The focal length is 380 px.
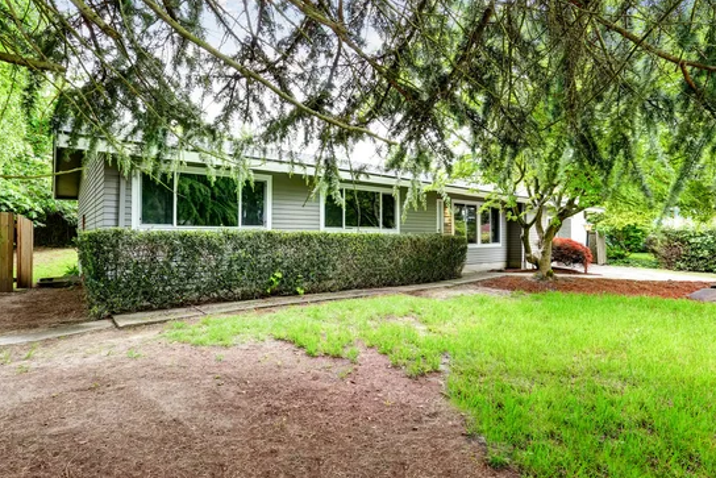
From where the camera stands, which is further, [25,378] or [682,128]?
[25,378]

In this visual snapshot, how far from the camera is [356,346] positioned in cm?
438

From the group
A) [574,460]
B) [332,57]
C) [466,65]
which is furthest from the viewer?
[332,57]

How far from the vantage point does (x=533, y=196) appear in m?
8.70

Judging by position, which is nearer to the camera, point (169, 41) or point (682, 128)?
point (682, 128)

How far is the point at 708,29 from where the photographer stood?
224cm

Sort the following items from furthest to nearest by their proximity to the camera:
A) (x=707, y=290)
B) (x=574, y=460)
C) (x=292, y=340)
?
1. (x=707, y=290)
2. (x=292, y=340)
3. (x=574, y=460)

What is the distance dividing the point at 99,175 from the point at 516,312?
327 inches

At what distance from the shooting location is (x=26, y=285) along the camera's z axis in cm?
1008

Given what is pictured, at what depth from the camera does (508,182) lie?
3225mm

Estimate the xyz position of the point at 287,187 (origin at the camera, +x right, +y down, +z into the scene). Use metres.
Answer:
(-1.67, -1.23, 9.15)

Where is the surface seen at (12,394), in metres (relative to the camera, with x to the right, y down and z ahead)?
(-2.76, 1.24, 3.13)

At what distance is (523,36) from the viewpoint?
2.84 meters

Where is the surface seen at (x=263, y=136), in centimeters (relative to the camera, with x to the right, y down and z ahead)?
(-80, -88, 329)

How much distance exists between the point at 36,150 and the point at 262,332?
18287 millimetres

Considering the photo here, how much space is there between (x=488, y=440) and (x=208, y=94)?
11.1 feet

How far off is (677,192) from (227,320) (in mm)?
5145

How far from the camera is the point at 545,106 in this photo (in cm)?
298

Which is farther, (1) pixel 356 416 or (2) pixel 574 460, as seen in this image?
(1) pixel 356 416

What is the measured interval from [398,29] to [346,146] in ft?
3.12

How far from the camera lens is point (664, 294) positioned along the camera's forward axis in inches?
338

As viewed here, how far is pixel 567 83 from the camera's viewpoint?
262 cm

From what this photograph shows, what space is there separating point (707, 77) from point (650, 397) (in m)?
2.35
